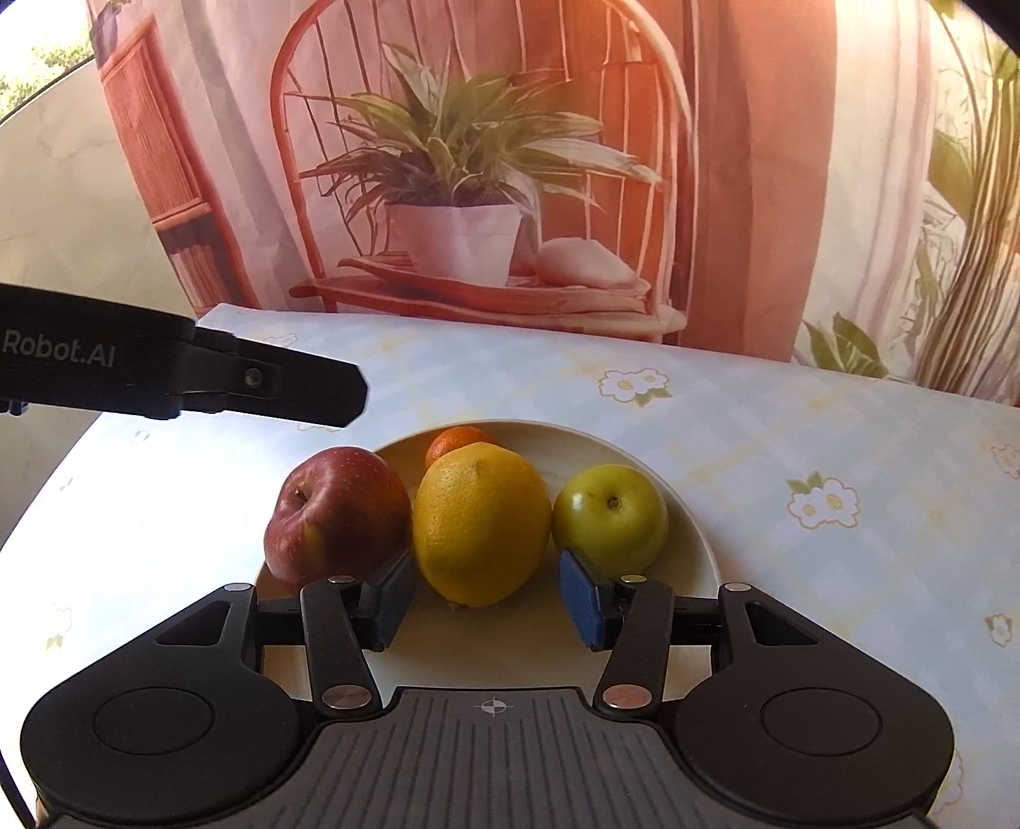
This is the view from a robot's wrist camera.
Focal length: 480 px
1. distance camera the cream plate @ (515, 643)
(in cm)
18.4cm.
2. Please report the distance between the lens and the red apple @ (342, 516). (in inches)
6.8in.
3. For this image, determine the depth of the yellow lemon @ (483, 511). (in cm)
16.8cm.
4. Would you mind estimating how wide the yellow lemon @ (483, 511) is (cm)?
5.1cm.
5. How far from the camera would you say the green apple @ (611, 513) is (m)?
0.174m.
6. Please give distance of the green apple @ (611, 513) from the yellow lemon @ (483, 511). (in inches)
1.9in.
